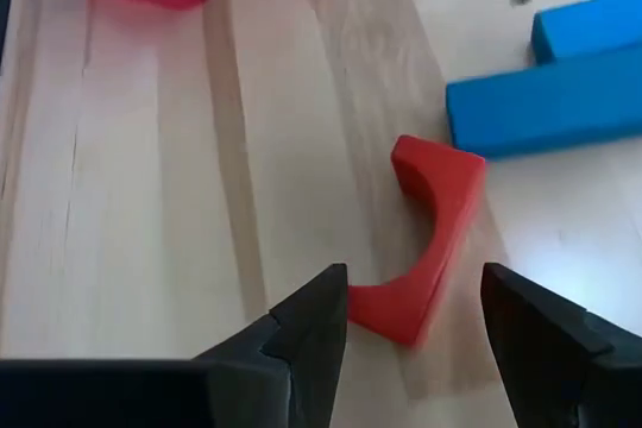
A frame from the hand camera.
> Shift needed to aim at the red angled block at (440, 171), excluding any forward motion? Reply in plain English.
About 0.9 cm right and 2.6 cm up.
> how far forward must the claw go to be level with the red angled block at (440, 171)
Reply in plain English.
I'd say 2.3 cm.
